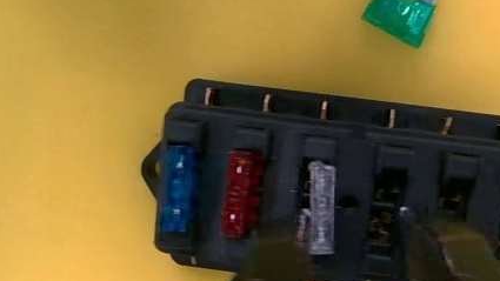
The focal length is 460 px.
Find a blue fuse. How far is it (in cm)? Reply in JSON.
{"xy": [180, 167], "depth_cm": 10.4}
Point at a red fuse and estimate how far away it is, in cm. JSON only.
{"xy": [246, 164], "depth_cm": 10.3}
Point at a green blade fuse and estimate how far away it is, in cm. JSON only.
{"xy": [402, 13], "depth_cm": 12.4}
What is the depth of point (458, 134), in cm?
11.9
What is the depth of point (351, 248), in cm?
10.9
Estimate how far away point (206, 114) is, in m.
0.106
